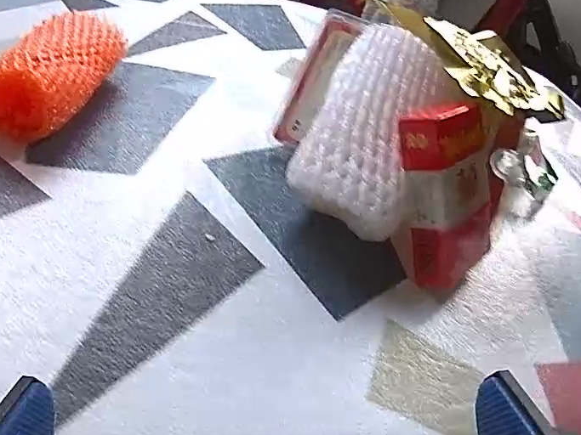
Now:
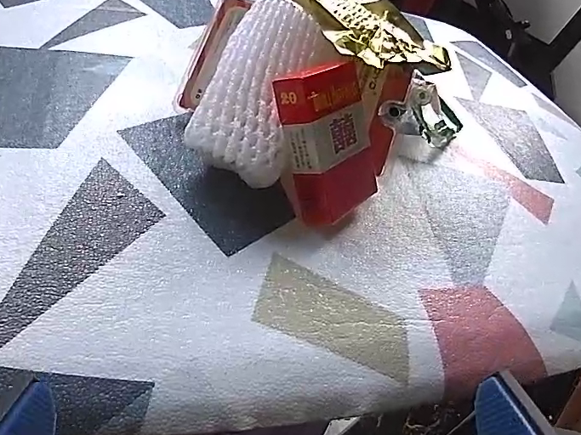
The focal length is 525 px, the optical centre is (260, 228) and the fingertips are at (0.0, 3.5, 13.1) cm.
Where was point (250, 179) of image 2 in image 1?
[362, 231]
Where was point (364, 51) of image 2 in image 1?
[489, 93]
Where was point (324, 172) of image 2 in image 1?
[447, 227]
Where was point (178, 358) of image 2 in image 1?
out of view
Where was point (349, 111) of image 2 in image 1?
[473, 160]
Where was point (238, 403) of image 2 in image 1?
out of view
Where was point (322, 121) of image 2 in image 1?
[452, 169]
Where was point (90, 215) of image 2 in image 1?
[175, 260]
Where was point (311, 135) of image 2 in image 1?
[439, 185]
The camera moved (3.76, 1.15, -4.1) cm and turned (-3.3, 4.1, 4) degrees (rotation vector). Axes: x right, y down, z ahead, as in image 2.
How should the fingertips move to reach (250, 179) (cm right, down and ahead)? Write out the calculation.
In image 1: (362, 231)
Lens distortion: small
With the camera's turn undone = (362, 231) rotated by (3.3, -4.1, -4) degrees = (323, 195)
Parallax in x = 323 - 250 = 73 px
Pixels from centre = 323 - 260 = 63 px
Depth = (focal length * move right - pixels from centre * move ahead) / parallax = (525 * 3.76 - 63 * (-4.1)) / 73 = (1974 - (-258.3)) / 73 = 2232.3 / 73 = 30.6 cm
Right of the camera = (x - centre x) * depth / focal length = (250 - 260) * 30.6 / 525 = -0.6 cm
Down from the camera = (y - centre y) * depth / focal length = (179 - 228) * 30.6 / 525 = -2.9 cm
Offset = (right, down, depth) - fingertips = (-0.6, -2.9, 30.6) - (0.0, 3.5, 13.1) = (-0.6, -6.4, 17.5) cm
If I closed now, would that point be between the fingertips? no
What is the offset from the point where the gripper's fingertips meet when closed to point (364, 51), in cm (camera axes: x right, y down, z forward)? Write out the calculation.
In image 1: (489, 93)
Lens distortion: too large to triangulate
Depth by eye ≈ 31.0 cm
Right of the camera ≈ 6.5 cm
Down from the camera ≈ -11.1 cm
Offset = (right, down, depth) - fingertips = (6.5, -11.1, 31.0) - (0.0, 3.5, 13.1) = (6.5, -14.6, 17.9) cm
If I closed now, would that point be between the fingertips? no
